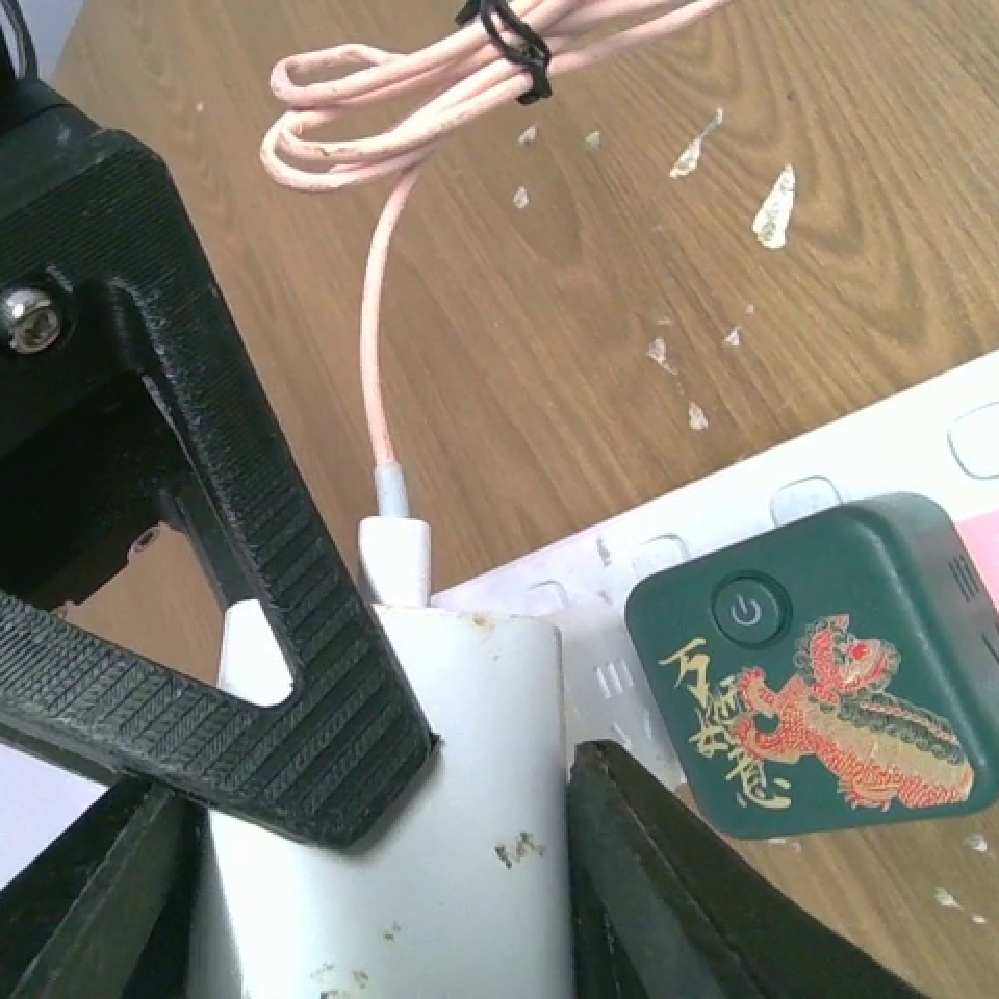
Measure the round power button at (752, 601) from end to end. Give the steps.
Real span ≈ 1.3 cm
Edge pixels: (734, 639), (763, 581)
Span in pixels = sqrt((763 - 734)^2 + (639 - 581)^2) = 65 px
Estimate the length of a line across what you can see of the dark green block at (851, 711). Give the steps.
Real span ≈ 5.5 cm
Edge pixels: (783, 529), (892, 821)
Span in pixels = sqrt((892 - 783)^2 + (821 - 529)^2) = 312 px
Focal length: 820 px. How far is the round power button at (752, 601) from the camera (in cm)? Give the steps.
Distance from the camera = focal length * real span / span in pixels = 820 * 1.3 / 65 = 16.4 cm
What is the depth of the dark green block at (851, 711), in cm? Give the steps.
Distance from the camera = focal length * real span / span in pixels = 820 * 5.5 / 312 = 14.5 cm
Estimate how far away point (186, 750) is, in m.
0.078
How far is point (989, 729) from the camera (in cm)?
13.5
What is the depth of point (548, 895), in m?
0.084
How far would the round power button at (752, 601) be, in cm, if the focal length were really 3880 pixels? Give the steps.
Distance from the camera = focal length * real span / span in pixels = 3880 * 1.3 / 65 = 77.6 cm
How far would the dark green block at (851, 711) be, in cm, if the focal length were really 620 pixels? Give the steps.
Distance from the camera = focal length * real span / span in pixels = 620 * 5.5 / 312 = 10.9 cm
